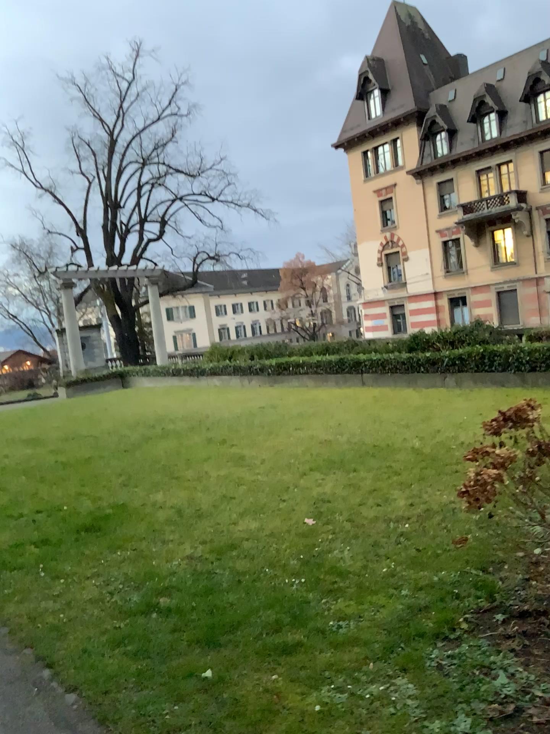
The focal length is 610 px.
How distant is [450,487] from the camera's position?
16.2 ft

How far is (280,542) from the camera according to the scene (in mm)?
4305

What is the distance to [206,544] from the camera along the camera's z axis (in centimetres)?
443

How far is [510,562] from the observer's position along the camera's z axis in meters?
2.91

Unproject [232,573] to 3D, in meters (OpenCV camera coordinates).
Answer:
(-0.26, 1.35, 3.85)

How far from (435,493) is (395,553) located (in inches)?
45.6

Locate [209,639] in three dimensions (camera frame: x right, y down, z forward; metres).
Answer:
(-0.32, 1.41, 3.07)

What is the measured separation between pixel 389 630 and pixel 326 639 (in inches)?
11.9

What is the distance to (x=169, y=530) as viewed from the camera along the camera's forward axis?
4.84 metres

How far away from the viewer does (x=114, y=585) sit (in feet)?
12.8

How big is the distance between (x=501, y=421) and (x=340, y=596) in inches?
50.3

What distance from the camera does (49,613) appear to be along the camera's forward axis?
362 cm

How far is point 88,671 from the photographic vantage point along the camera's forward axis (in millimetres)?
2904

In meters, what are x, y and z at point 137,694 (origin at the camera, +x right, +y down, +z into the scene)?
(-0.59, 1.45, 2.64)

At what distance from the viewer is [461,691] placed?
2387 mm
